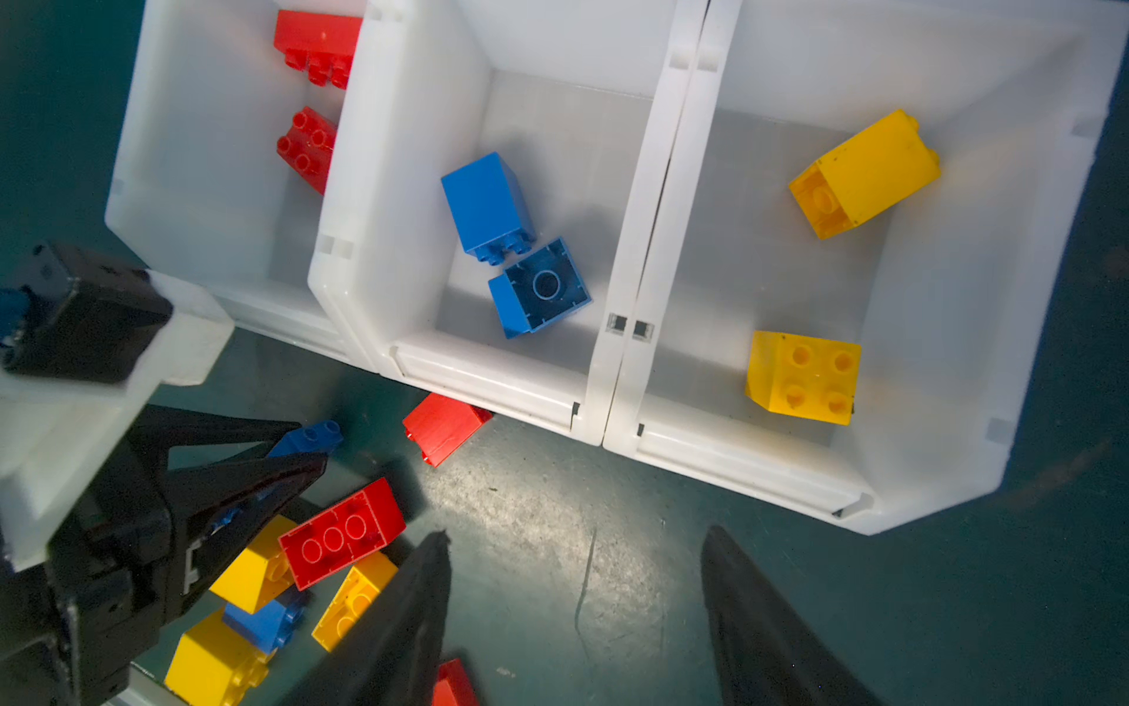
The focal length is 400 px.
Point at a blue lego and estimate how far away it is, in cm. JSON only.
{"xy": [312, 436], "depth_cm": 22.5}
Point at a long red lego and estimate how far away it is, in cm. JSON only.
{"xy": [341, 531], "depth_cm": 22.7}
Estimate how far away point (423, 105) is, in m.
0.176
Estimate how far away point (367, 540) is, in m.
0.227
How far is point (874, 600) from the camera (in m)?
0.199
